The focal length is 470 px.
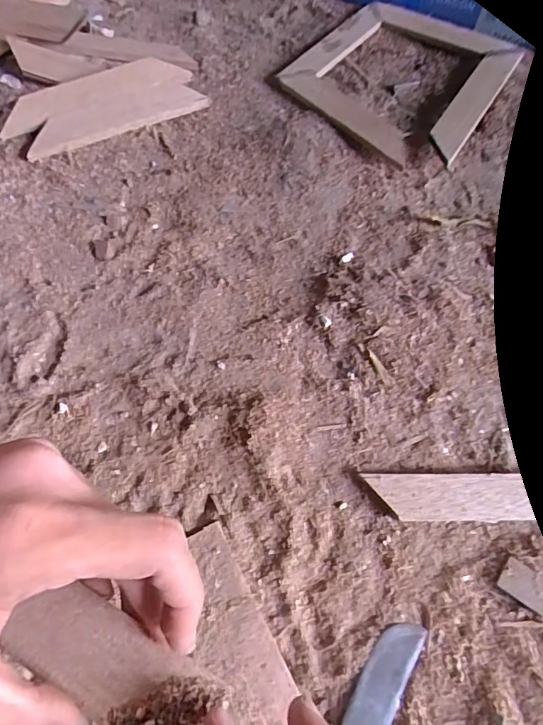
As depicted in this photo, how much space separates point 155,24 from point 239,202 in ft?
1.10

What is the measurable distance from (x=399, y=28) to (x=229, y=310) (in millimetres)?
453

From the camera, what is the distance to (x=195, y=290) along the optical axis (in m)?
0.44

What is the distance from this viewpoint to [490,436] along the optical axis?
39.4 centimetres

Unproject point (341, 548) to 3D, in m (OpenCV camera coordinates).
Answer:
(0.053, 0.141, 0.359)

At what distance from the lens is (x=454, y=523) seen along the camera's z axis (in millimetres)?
370

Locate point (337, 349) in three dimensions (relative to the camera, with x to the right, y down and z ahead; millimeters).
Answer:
(59, -12, 419)

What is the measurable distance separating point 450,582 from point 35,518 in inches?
12.56

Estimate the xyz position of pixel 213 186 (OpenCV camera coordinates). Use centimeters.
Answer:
(-6.0, -18.3, 48.8)

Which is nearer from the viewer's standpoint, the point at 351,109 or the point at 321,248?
the point at 321,248

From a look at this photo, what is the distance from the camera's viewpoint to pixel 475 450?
391 millimetres

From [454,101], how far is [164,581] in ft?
1.84

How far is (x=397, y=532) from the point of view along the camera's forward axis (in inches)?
14.31

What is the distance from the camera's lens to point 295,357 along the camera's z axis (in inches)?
16.26

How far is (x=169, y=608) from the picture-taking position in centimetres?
16.4

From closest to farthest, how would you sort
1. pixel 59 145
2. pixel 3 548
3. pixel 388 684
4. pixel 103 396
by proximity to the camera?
pixel 3 548 < pixel 388 684 < pixel 103 396 < pixel 59 145

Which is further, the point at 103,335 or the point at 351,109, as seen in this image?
the point at 351,109

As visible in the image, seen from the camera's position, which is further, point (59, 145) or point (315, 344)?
point (59, 145)

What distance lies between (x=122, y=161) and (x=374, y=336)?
333 mm

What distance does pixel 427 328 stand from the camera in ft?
1.38

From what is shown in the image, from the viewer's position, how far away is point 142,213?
48.3 cm

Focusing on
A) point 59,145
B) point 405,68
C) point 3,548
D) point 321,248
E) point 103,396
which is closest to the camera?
point 3,548
